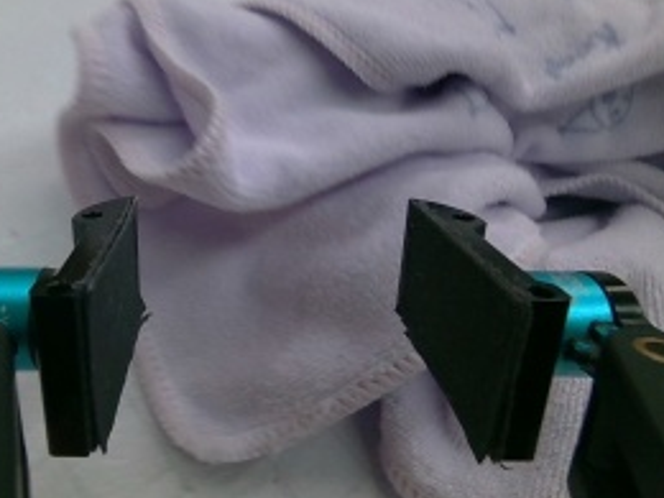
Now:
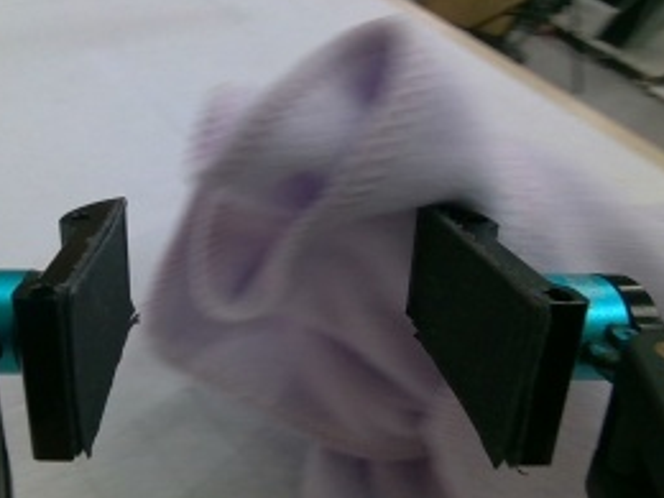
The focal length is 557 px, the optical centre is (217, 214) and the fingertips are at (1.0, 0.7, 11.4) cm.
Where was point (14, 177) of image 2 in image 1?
[55, 110]
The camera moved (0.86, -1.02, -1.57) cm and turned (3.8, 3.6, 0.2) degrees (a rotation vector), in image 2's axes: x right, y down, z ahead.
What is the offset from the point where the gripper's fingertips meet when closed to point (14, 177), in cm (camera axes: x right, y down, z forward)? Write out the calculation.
Same point in image 1: (55, 110)
Lens distortion: small
With the camera's turn undone = (55, 110) rotated by (-3.8, -3.6, -0.2) degrees = (18, 147)
Shift in y = 147 - 177 = -30 px
Pixels from centre = 147 - 214 = -67 px
Depth = (focal length * move down - pixels from centre * move ahead) / shift = (557 * (-1.02) - (-67) * (-1.57)) / (-30) = (-568.14 - 105.19) / (-30) = -673.33 / (-30) = 22.4 cm
Right of the camera = (x - centre x) * depth / focal length = (14 - 217) * 22.4 / 557 = -8.2 cm
Down from the camera = (y - centre y) * depth / focal length = (177 - 214) * 22.4 / 557 = -1.5 cm
Offset = (right, down, depth) - fingertips = (-8.2, -1.5, 22.4) - (1.0, 0.7, 11.4) = (-9.2, -2.2, 11.0) cm
Would closing now pinch that exact spot? no
